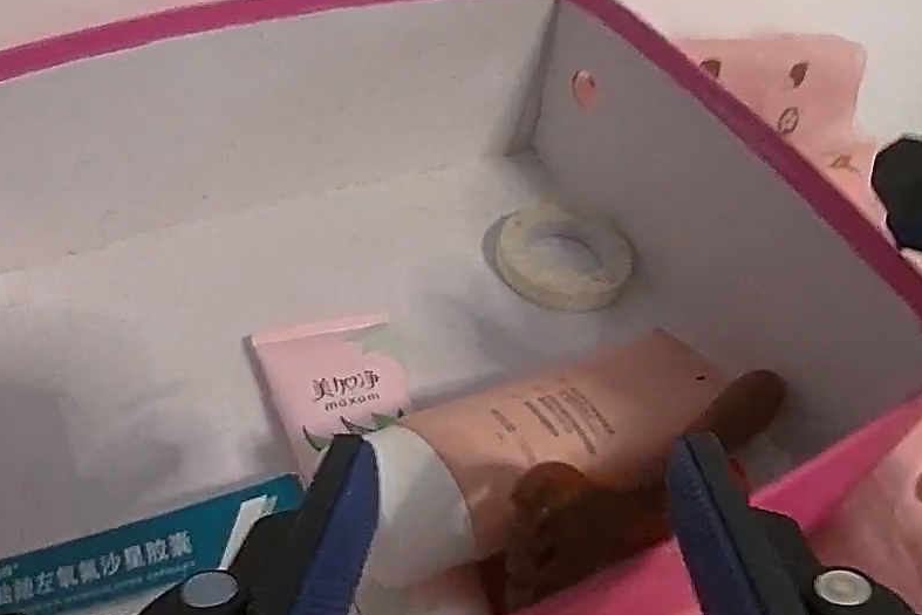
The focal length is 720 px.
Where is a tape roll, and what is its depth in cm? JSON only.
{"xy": [562, 254], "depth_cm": 31.3}
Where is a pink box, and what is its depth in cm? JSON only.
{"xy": [756, 191], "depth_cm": 23.9}
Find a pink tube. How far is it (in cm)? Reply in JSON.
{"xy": [581, 414], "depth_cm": 21.3}
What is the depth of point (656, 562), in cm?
12.0
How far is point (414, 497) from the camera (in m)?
0.182
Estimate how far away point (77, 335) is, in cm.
24.3
